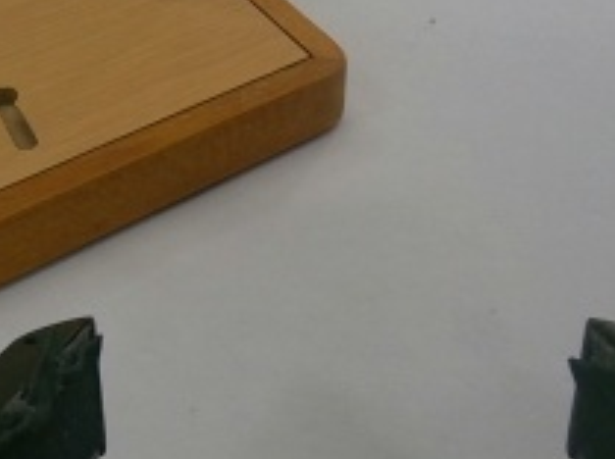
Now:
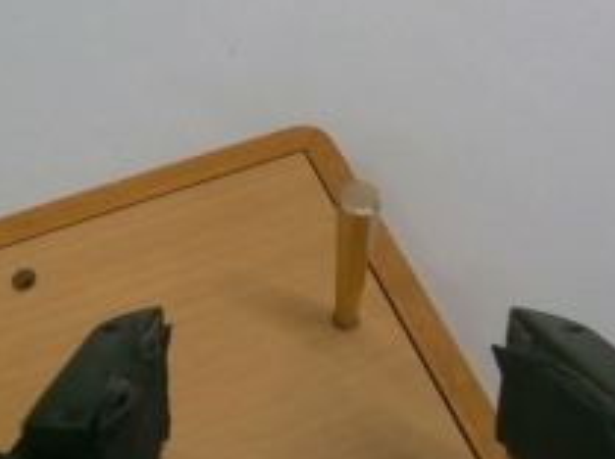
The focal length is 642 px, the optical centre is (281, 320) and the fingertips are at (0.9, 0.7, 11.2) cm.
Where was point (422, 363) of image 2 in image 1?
out of view
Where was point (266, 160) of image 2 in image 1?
out of view
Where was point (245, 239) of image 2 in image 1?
out of view
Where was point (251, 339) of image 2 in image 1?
[116, 3]
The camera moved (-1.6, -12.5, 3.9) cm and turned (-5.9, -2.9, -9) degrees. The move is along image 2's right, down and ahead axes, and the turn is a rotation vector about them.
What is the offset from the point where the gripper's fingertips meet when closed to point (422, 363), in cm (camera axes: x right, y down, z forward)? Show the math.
Match in image 1: out of view, so can't triangulate
Estimated depth ≈ 14.0 cm
Right of the camera = (x − centre x) × depth / focal length = (422 − 281) × 14.0 / 642 = 3.1 cm
Down from the camera = (y − centre y) × depth / focal length = (363 − 320) × 14.0 / 642 = 0.9 cm
Offset = (right, down, depth) − fingertips = (3.1, 0.9, 14.0) − (0.9, 0.7, 11.2) = (2.2, 0.2, 2.8) cm
Is that point where the fingertips would close? no
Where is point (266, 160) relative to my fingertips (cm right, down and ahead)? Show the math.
Match in image 1: out of view, so can't triangulate
Estimated depth ≈ 16.7 cm
Right of the camera = (x − centre x) × depth / focal length = (266 − 281) × 16.7 / 642 = -0.4 cm
Down from the camera = (y − centre y) × depth / focal length = (160 − 320) × 16.7 / 642 = -4.2 cm
Offset = (right, down, depth) − fingertips = (-0.4, -4.2, 16.7) − (0.9, 0.7, 11.2) = (-1.3, -4.9, 5.5) cm
Is that point where the fingertips would close? no
